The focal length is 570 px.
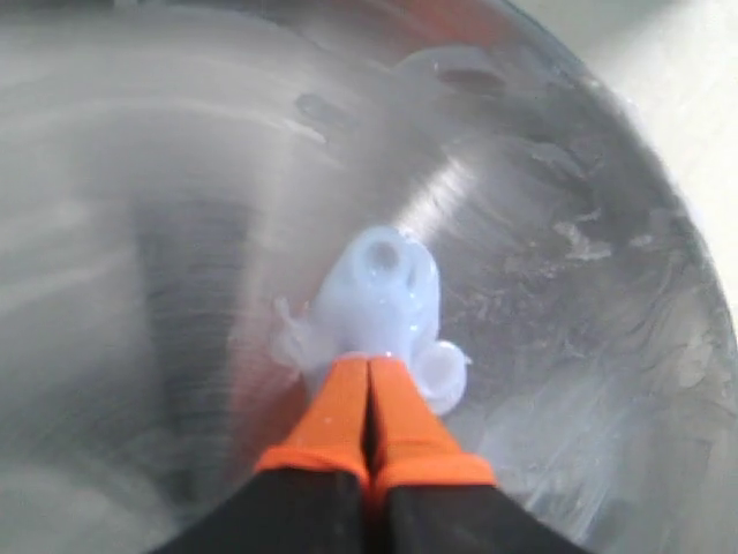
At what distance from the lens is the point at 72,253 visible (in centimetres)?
11.3

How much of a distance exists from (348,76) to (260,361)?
6.5 centimetres

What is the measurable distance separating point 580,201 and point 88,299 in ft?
0.372

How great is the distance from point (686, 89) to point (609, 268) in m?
0.051

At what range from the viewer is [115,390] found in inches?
4.62

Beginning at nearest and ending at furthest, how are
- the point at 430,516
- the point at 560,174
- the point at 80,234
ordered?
the point at 430,516 < the point at 80,234 < the point at 560,174

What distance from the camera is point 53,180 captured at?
0.362 ft

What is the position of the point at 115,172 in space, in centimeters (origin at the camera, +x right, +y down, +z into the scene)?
(-5.0, -1.6, 11.3)

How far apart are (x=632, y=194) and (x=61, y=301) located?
5.21 inches

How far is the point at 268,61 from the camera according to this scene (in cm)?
11.8

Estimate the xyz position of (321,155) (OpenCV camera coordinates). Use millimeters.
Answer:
(-10, -21, 124)

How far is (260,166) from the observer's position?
0.396 ft

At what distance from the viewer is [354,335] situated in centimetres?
12.4

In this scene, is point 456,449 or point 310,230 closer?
point 456,449

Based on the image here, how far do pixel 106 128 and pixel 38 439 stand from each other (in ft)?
0.207

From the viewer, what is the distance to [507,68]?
13.1 cm

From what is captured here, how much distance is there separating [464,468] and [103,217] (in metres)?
0.083

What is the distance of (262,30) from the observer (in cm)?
11.7

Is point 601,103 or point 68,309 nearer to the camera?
point 68,309

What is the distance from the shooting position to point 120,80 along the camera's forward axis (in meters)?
0.112

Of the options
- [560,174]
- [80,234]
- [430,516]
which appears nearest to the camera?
[430,516]

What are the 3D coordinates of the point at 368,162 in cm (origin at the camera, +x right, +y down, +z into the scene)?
(0.0, -2.0, 12.7)

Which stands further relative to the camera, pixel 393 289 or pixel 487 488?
pixel 393 289
